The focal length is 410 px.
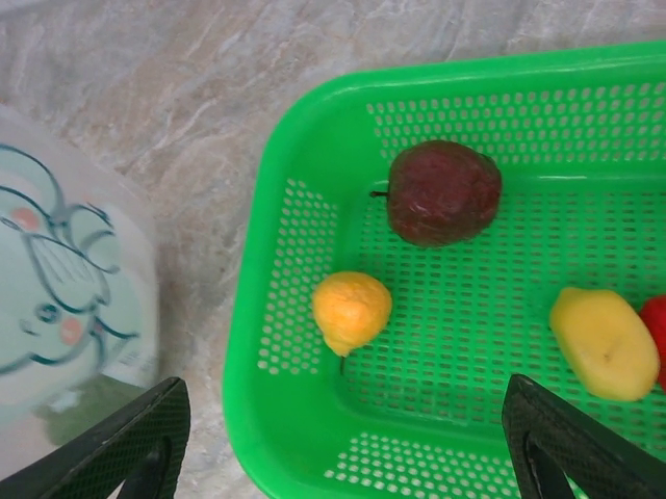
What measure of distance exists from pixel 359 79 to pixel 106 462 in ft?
0.85

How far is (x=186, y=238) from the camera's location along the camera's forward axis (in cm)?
39.9

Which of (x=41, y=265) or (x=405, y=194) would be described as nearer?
(x=41, y=265)

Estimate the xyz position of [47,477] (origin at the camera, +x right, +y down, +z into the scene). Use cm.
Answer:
(-4.0, 3.1, 5.5)

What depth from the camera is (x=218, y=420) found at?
341 millimetres

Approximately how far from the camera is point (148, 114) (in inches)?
18.17

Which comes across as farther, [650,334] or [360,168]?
[360,168]

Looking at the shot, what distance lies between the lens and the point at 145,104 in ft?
1.53

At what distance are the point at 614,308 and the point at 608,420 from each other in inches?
3.09

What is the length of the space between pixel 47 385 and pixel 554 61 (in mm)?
330

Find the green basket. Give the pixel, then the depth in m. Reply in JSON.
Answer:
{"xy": [248, 343], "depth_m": 0.247}

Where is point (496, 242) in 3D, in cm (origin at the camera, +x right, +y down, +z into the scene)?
(12.0, -0.6, 30.5)

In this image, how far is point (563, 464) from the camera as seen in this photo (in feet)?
0.23

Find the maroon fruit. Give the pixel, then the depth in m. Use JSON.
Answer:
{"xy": [444, 193], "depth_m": 0.256}

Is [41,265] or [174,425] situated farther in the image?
[41,265]

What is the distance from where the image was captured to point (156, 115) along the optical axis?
1.499 feet

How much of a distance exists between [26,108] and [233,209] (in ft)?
1.24

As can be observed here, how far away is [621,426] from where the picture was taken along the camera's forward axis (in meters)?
0.25

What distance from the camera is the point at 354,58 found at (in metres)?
0.39
